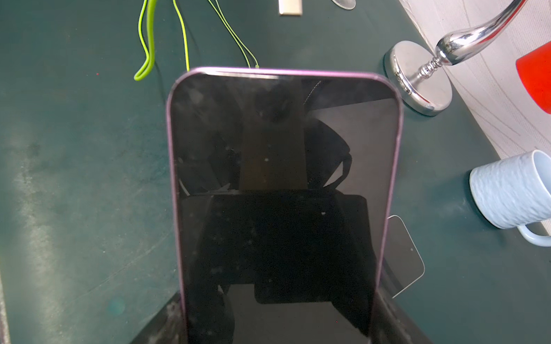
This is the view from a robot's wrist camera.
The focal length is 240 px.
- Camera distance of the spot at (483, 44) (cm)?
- 35.8 centimeters.
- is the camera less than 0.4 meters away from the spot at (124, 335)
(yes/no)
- Yes.
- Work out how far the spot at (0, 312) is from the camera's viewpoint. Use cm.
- 15.2 centimeters.
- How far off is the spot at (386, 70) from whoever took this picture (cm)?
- 45.0 centimeters.
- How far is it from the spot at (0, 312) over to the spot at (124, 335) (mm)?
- 76 millimeters.
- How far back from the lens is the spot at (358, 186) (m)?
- 0.083 meters.
